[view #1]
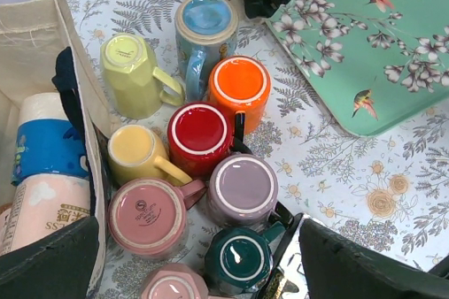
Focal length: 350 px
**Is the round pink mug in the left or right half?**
Left

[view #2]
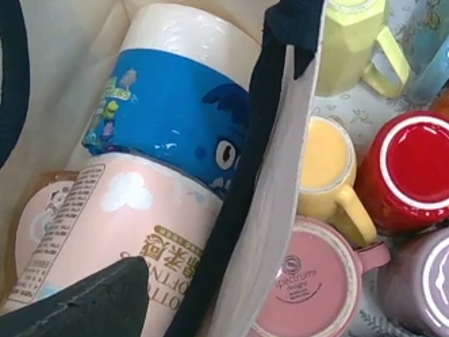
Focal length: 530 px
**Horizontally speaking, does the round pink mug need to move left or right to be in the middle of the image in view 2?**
Left

